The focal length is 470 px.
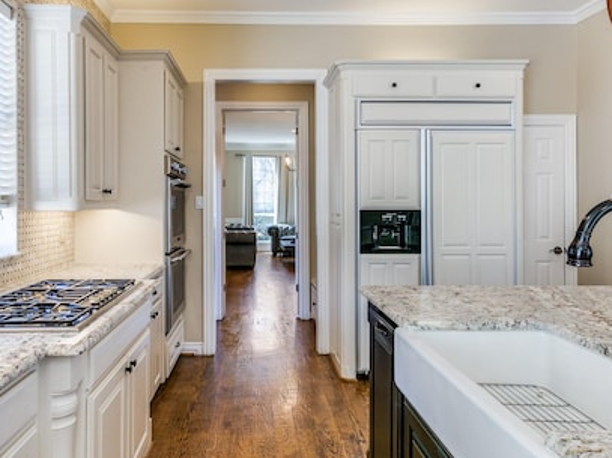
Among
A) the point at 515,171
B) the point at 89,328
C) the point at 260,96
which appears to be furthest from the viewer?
the point at 260,96

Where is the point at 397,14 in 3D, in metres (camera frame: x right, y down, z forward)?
(0.75, -1.78, 3.83)

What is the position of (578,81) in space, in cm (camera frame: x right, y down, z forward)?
(228, -125, 409)

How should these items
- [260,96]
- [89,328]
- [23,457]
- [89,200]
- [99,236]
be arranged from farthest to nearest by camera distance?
[260,96] → [99,236] → [89,200] → [89,328] → [23,457]

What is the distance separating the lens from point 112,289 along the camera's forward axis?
2042 millimetres

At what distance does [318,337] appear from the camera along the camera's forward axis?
4.11 m

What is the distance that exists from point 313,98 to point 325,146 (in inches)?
45.8

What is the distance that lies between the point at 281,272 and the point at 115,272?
6.15 metres

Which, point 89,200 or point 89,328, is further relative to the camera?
point 89,200

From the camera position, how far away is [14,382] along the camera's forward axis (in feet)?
3.88

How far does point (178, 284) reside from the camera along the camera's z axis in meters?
3.47

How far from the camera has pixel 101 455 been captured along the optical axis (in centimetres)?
165

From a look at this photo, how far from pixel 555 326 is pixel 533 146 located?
9.46ft

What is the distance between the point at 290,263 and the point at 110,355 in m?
8.24

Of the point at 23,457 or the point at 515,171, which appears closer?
the point at 23,457

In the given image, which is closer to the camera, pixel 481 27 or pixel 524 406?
pixel 524 406

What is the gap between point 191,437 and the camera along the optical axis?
263 cm

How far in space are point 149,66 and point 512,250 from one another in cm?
290

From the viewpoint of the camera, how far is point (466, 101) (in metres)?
3.49

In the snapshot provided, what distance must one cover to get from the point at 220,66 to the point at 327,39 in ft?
3.02

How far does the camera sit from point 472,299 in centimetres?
195

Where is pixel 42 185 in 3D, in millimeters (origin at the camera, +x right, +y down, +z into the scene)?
(-1305, -215, 2199)

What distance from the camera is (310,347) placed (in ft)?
13.9
